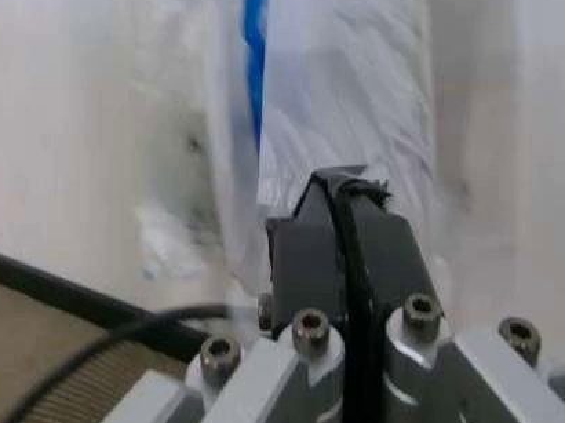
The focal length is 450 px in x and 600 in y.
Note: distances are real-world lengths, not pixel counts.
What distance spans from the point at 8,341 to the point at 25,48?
352 mm

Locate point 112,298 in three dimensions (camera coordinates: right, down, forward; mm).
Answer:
(-272, 104, 716)

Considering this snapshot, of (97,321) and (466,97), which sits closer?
(466,97)

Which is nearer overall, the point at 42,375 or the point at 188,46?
the point at 188,46

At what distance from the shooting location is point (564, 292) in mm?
438

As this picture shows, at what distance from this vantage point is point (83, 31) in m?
0.574

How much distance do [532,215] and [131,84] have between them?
471 mm

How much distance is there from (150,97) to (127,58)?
136 millimetres

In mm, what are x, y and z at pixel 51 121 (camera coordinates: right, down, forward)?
(-337, -98, 649)

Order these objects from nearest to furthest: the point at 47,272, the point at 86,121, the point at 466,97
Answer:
the point at 466,97
the point at 86,121
the point at 47,272

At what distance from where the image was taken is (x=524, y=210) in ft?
1.384

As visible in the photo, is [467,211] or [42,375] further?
[42,375]

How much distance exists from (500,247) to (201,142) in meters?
0.299

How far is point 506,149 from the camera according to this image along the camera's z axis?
390mm

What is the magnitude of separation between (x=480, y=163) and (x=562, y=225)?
0.100 metres

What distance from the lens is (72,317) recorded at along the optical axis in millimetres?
761

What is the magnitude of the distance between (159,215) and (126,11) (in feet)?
0.658

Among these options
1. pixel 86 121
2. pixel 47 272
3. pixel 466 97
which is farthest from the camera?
pixel 47 272

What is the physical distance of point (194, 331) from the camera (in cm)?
65.7

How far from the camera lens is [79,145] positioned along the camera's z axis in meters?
0.639

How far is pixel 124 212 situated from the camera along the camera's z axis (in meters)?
0.644

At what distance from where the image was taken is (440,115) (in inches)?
15.56

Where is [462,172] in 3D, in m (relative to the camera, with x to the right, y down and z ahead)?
(0.163, -0.026, 0.405)
